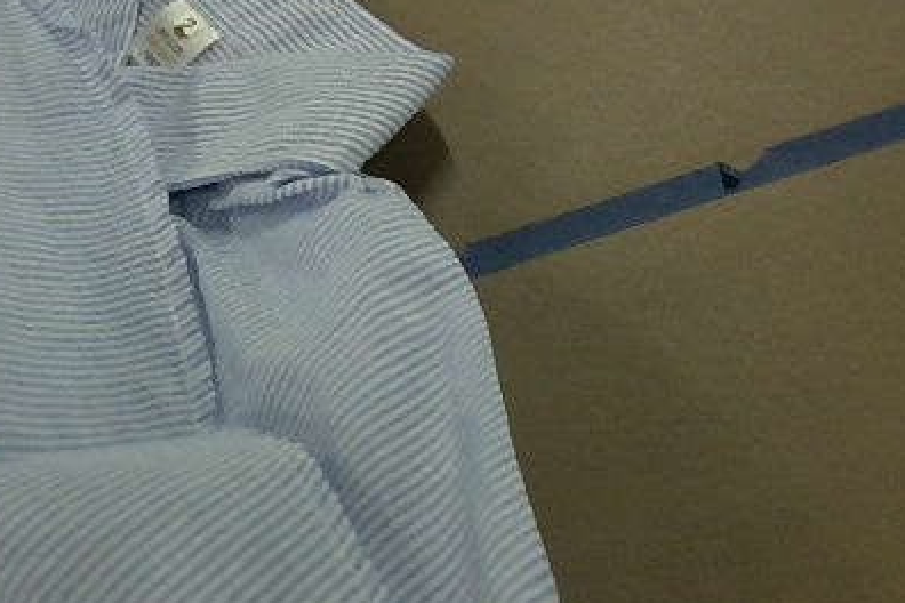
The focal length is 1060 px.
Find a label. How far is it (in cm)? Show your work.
Location: (174, 37)
Endpoints: (150, 63), (201, 13)
Span in pixels = sqrt((201 - 150)**2 + (63 - 13)**2) = 71 px
Actual span ~ 2.2 cm
Distance = focal length * actual span / span in pixels = 1060 * 2.2 / 71 = 32.8 cm
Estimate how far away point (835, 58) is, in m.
0.279
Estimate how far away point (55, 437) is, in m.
0.239
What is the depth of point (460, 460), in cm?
21.1
